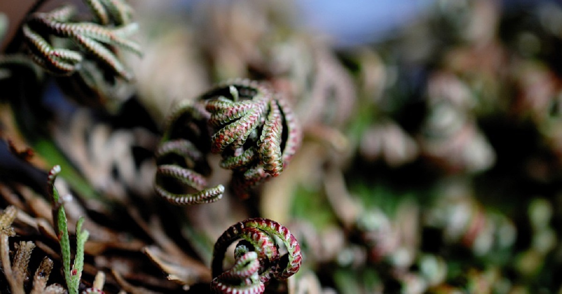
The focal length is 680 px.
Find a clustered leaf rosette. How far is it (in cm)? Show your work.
Position in the image: (228, 135)
Edges: (155, 178), (289, 107)
Apparent size = sqrt((289 - 155)^2 + (178 - 107)^2) = 152 px
Real size: about 2.1 cm
Distance from the camera = focal length * real size / apparent size = 680 * 2.1 / 152 = 9.4 cm
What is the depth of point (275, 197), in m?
0.12
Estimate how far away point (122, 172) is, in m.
0.11
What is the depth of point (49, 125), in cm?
11.6
